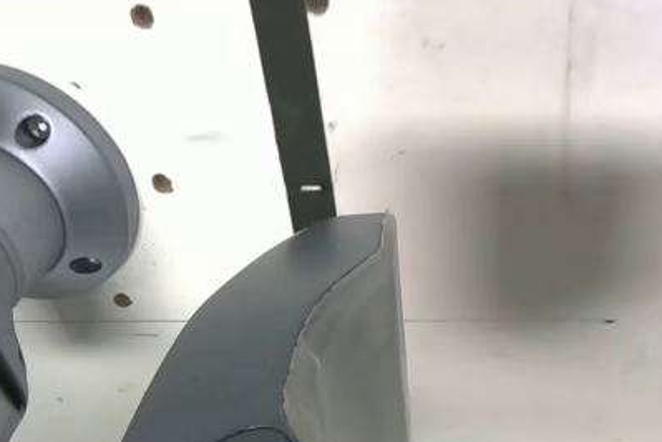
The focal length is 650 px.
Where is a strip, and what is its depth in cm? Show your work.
Pixel: (291, 97)
Edge pixels: (270, 104), (319, 96)
Apparent size = sqrt((319 - 270)^2 + (104 - 96)^2) = 50 px
Physical size ≈ 1.9 cm
Distance from the camera = focal length * physical size / apparent size = 650 * 1.9 / 50 = 24.7 cm
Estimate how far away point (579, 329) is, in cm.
29.5
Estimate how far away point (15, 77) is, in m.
0.243
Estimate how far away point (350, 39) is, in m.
0.231
